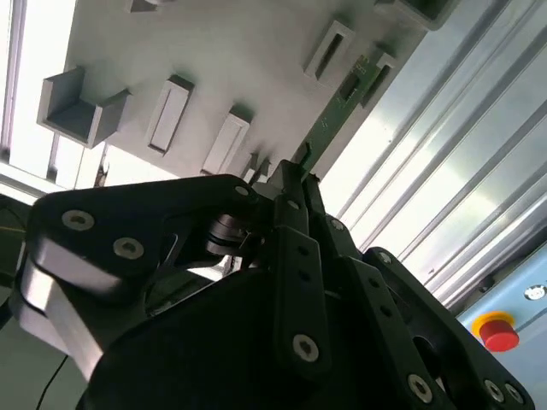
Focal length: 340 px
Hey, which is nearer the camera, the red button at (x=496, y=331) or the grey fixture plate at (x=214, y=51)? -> The grey fixture plate
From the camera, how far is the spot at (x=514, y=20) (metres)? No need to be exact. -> About 0.22m
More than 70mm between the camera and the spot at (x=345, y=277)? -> Yep
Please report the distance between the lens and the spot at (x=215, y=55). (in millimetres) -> About 228mm
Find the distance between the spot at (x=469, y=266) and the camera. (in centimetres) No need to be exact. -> About 32cm
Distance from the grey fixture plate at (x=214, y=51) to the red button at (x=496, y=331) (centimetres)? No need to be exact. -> About 33cm
